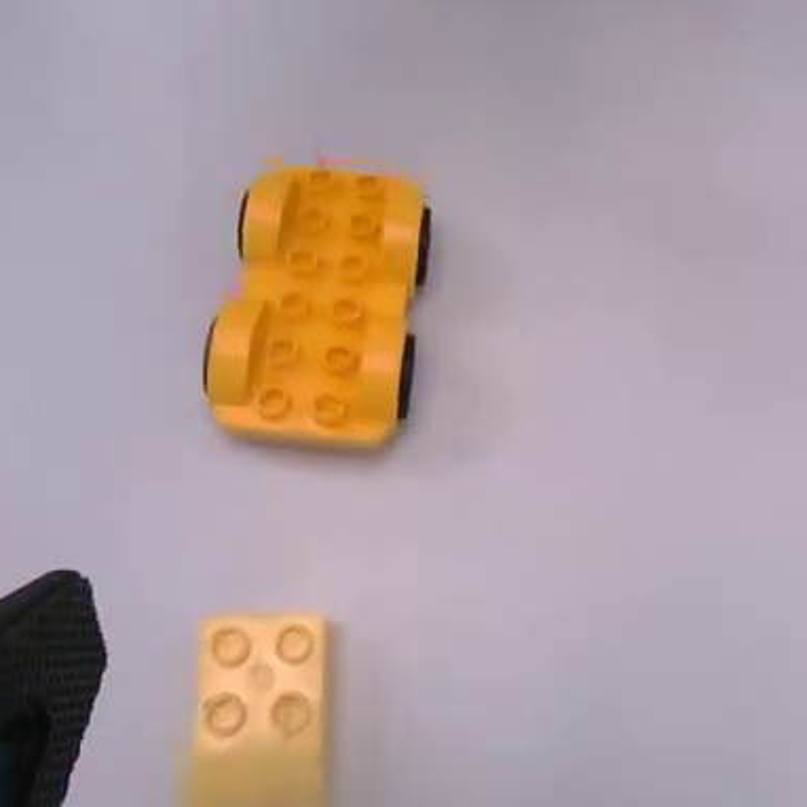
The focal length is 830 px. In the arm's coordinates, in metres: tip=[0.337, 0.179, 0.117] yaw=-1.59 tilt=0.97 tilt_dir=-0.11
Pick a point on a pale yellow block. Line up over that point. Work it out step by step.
Pale yellow block: pixel (258, 755)
Where the gripper would land: (429, 706)
Error right in the picture: about -0.043 m
Error up in the picture: about -0.013 m
Picture right, in the arm's axes = (cos(yaw), sin(yaw)) = (cos(-1.59), sin(-1.59)) = (-0.019, -1.000)
Picture up, in the arm's axes = (-sin(yaw), cos(yaw)) = (1.000, -0.019)
Move = error right * picture right + error up * picture up = -0.043 * (-0.019, -1.000) + (-0.013) * (1.000, -0.019) = (-0.012, 0.043) m
Goal = tip + move = (0.337, 0.179) + (-0.012, 0.043) = (0.325, 0.222) m
Length of the move = sqrt((-0.012)^2 + 0.043^2) = 0.045 m
Lined up to begin with (within 0.02 m)? 0.045 >= 0.02, so no
